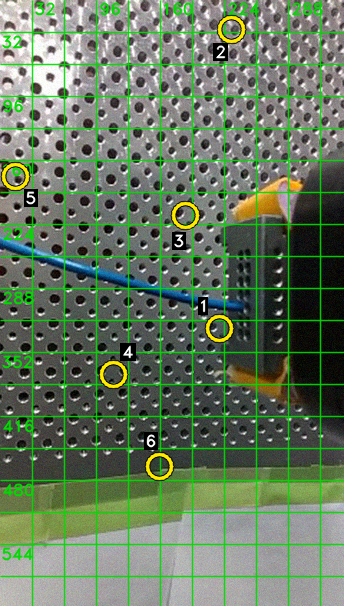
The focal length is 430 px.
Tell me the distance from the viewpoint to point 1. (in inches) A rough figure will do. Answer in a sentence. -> In this image, the depth of point 1 is roughly 16 in.
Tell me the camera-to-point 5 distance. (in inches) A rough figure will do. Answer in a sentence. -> Measured from the camera, point 5 is 13 in away.
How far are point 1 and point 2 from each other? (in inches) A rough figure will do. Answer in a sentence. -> The Euclidean distance from point 1 to point 2 measures 10 in.
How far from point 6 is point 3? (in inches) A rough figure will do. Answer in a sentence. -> Point 6 lies at a distance from point 3 of about 9 in.
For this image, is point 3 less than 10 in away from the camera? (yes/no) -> no
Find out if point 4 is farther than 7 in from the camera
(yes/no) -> yes
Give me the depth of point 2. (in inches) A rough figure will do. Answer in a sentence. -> The distance from the camera to point 2 is 15 in.
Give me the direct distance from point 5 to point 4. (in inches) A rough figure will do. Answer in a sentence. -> The distance from point 5 to point 4 is 7 in.
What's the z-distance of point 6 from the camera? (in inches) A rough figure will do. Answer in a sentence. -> From the lens, point 6 is about 15 in away.
